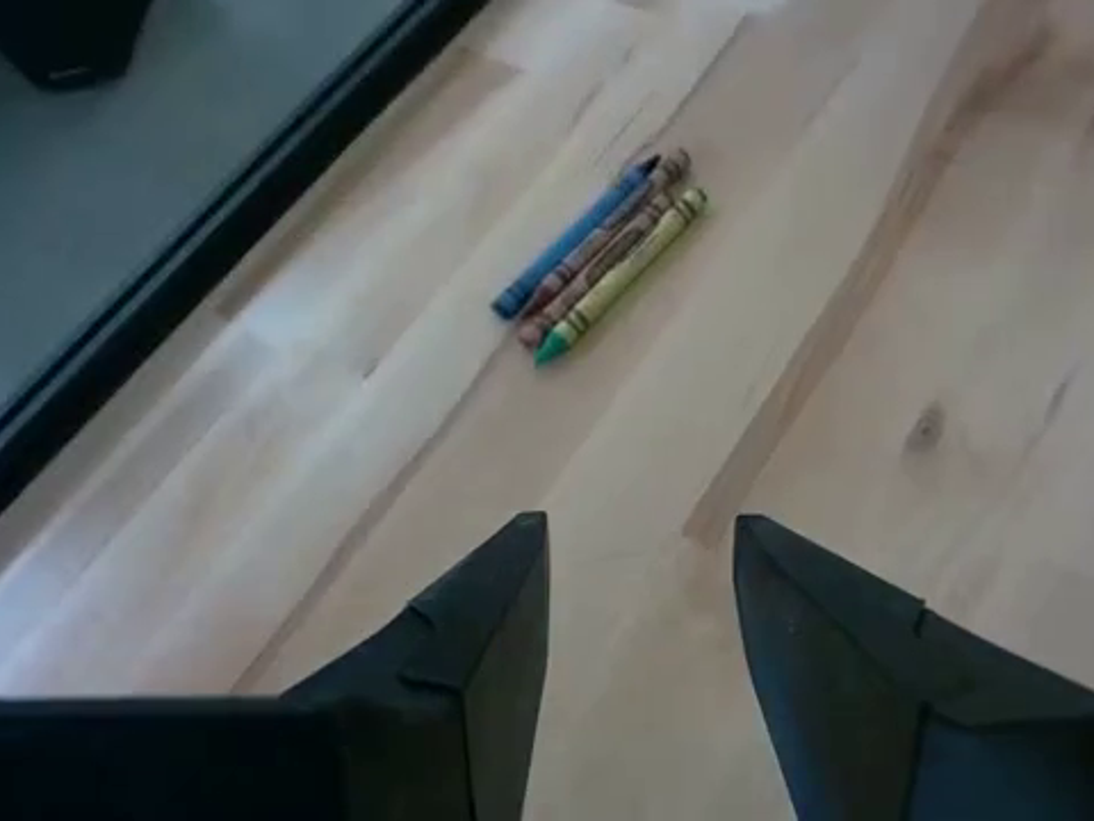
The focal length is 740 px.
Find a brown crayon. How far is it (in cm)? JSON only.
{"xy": [536, 322], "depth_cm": 26.8}
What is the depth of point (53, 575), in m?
0.271
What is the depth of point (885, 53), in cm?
30.0
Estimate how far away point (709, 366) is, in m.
0.253
